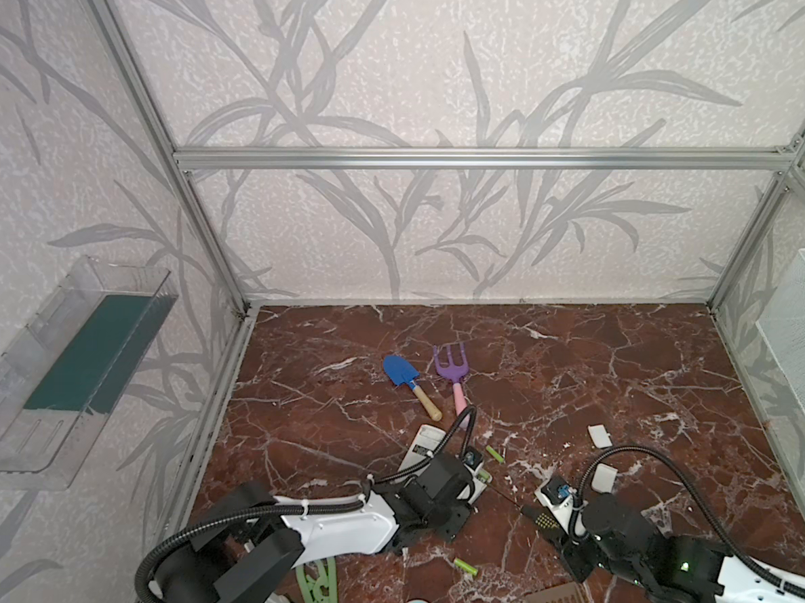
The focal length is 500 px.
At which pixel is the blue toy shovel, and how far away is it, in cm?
(399, 370), 112.6 cm
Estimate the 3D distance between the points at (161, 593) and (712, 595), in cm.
56.3
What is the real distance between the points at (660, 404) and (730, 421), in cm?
14.0
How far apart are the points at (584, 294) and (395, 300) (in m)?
0.488
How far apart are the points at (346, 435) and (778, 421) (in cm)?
91.6
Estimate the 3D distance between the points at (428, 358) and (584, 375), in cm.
35.3
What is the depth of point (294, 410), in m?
1.054
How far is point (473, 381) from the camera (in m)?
1.105
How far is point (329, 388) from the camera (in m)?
1.090
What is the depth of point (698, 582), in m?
0.568
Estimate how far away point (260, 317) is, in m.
1.235
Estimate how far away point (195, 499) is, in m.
0.929
